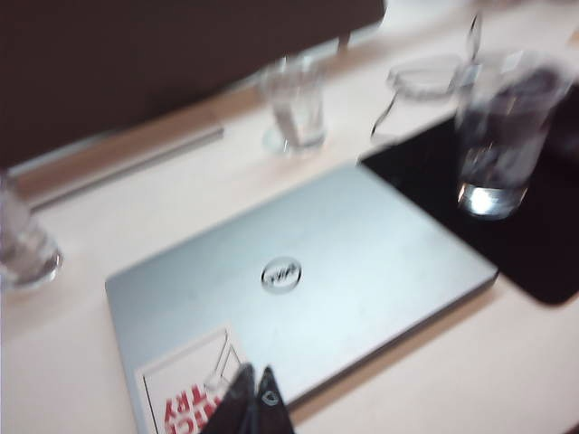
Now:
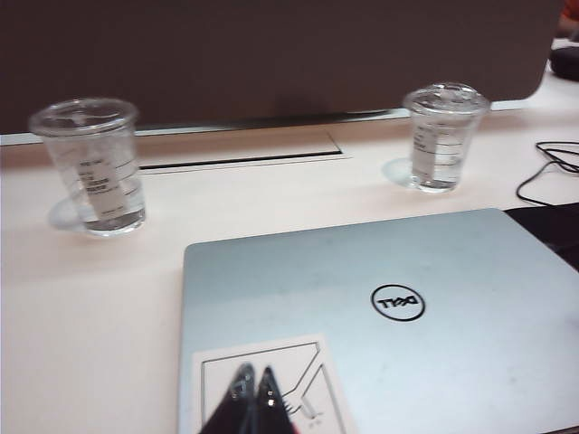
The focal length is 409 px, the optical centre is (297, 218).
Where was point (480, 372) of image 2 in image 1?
[341, 312]
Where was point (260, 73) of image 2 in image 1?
[123, 76]
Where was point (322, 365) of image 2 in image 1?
[231, 345]
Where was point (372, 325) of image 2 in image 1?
[264, 300]
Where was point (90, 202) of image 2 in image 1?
[7, 268]
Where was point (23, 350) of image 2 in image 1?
[5, 409]
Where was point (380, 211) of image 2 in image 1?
[264, 187]
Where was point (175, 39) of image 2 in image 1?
[27, 70]
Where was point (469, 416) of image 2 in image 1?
[334, 348]
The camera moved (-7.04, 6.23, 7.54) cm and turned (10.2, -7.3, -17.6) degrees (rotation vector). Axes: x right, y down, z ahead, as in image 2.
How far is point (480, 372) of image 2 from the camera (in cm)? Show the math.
Match in image 1: (341, 312)
Lens distortion: small
With the camera's turn undone = (341, 312) rotated by (-10.2, 7.3, 17.6) degrees = (353, 413)
Shift in x = 353 − 480 = -127 px
Pixels from centre = 353 − 297 = 56 px
Depth = (focal length × move right − pixels from centre × move ahead) ÷ shift = (409 × (-7.04) − 56 × 7.54) ÷ (-127) = (-2879.36 − 422.24) ÷ (-127) = -3301.6 ÷ (-127) = 26.0 cm
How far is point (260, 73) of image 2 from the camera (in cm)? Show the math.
Match in image 1: (123, 76)
Lens distortion: small
With the camera's turn undone = (123, 76) rotated by (-10.2, 7.3, 17.6) degrees = (223, 123)
Shift in y = 123 − 73 = 50 px
Pixels from centre = 123 − 218 = -95 px
Depth = (focal length × move down − pixels from centre × move ahead) ÷ shift = (409 × 6.23 − (-95) × 7.54) ÷ 50 = (2548.07 − (-716.3)) ÷ 50 = 3264.37 ÷ 50 = 65.3 cm
